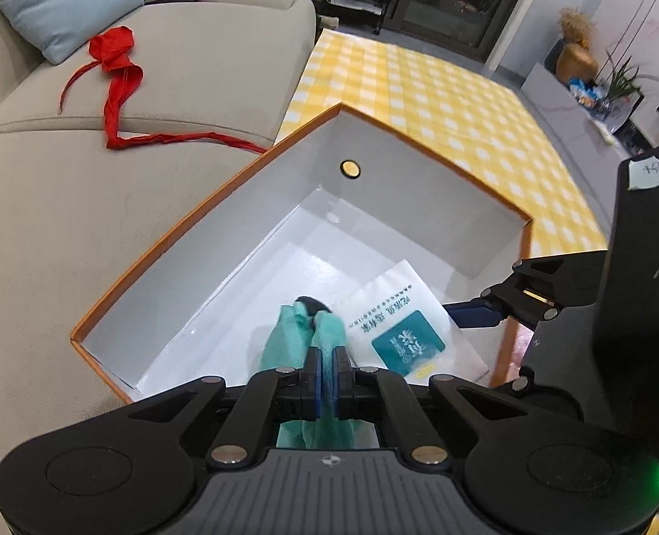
Determine the distance from the point at 326,484 to the point at 220,26. Measure in inches. Number only.
Answer:
34.1
How far off is the point at 220,26 from whoever took this picture? Measure in inches. Number only.
Answer:
24.4
Estimate the depth separation of the point at 373,265 relative to the point at 478,394. Measure in inches. Number only.
Answer:
10.4
Figure out whether the point at 326,484 or the point at 566,27 is nearer the camera.
Answer:
point at 326,484
How far off is the point at 422,501 from whoever took this picture? Measure in inches. Number only.
Answer:
1.8
So how far away from us is the point at 211,129 in this picture? Measure in inches. Number only.
Answer:
16.6
The point at 373,265 to the point at 566,27, how far? Measure in inches. Number only.
Answer:
108.1
